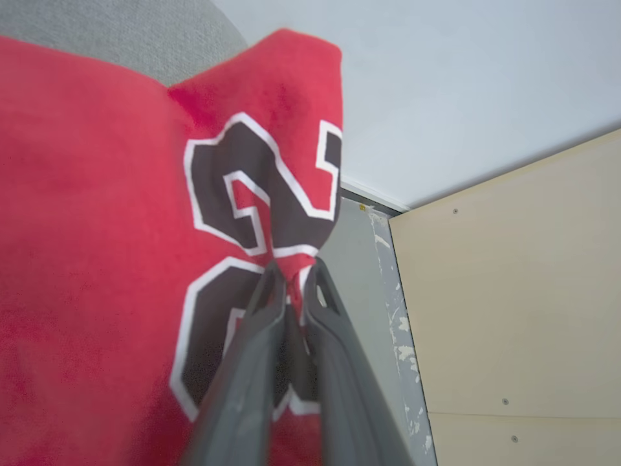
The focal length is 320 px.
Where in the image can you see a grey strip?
(358, 292)

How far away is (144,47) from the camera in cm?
20.0

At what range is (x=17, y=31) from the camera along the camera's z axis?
0.472 ft

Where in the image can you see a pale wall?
[474,78]

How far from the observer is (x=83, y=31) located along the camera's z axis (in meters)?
0.171

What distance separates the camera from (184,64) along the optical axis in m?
0.223

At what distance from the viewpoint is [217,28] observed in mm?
268

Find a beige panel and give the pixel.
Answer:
[571, 292]
